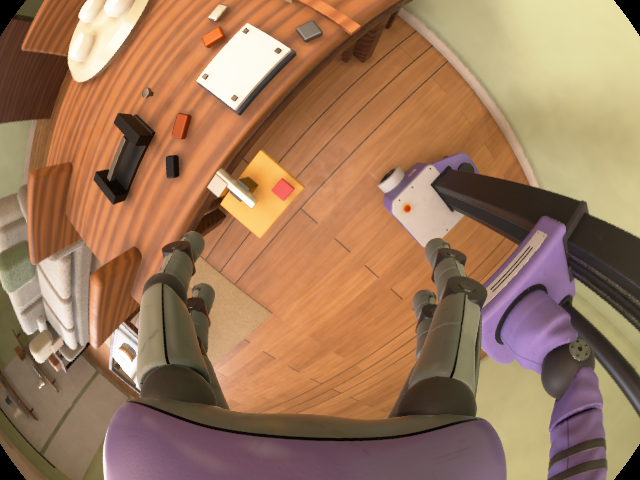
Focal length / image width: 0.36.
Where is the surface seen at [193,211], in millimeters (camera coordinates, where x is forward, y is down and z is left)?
(505, -71, 314)

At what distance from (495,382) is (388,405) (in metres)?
1.173

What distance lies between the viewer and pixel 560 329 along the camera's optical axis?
0.214m

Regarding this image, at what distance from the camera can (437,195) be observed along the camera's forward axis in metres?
0.962

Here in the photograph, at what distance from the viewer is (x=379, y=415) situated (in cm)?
207.5

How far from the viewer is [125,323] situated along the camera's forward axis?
43.93 inches

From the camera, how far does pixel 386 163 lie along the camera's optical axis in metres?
1.159

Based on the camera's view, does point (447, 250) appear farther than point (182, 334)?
Yes

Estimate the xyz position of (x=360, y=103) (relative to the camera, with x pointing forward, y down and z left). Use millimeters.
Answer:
(1049, -722, -214)

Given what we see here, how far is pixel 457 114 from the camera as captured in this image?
1.025m

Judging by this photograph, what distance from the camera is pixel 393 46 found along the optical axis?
0.908 meters

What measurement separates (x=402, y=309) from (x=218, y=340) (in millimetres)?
1484

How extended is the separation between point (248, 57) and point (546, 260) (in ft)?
2.357

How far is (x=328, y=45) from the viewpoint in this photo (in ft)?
1.182

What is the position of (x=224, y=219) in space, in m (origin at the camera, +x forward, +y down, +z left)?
(1.302, -0.124, 0.579)

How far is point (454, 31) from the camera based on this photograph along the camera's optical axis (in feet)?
2.188

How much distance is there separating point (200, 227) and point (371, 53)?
1240mm

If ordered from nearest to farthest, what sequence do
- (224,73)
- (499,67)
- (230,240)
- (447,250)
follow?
1. (447,250)
2. (224,73)
3. (499,67)
4. (230,240)

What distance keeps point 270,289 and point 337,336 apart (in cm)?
61.3

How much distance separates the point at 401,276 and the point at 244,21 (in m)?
1.469

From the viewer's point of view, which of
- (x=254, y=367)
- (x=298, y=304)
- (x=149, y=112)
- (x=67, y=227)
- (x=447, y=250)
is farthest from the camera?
(x=254, y=367)

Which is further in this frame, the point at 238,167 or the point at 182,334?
the point at 238,167
